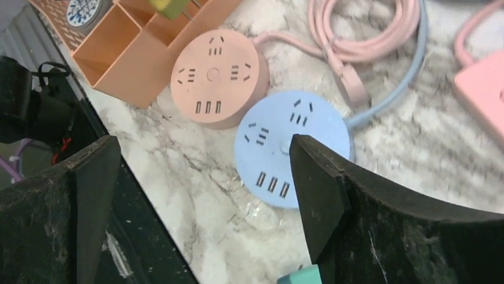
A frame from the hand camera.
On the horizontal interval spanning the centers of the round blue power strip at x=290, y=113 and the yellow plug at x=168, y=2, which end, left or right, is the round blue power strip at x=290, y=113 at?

Right

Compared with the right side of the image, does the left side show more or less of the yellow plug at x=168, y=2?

More

